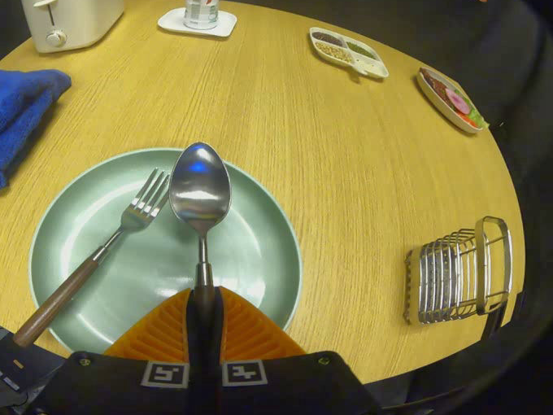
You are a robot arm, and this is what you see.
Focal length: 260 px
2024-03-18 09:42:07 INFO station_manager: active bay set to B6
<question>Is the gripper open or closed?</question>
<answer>The gripper is closed around the handle of a spoon.</answer>
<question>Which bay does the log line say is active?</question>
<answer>B6</answer>
<question>Quick sanity check: the pale green plate located at (250,267) more than 40 centimeters out from the camera? Yes or no?</question>
<answer>no</answer>
<question>Say whether the metal spoon located at (200,190) sits closer to the lens than the white coaster located at (174,21) does. Yes or no?</question>
<answer>yes</answer>
<question>The divided snack dish located at (348,51) — depth?</question>
<answer>38.9 centimeters</answer>
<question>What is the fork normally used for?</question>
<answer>picking up food to eat</answer>
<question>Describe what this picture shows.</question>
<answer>A gripper holds a metal spoon above a pale green plate with a fork on it, on a wooden table with a blue towel, a wire rack and small dishes of food.</answer>
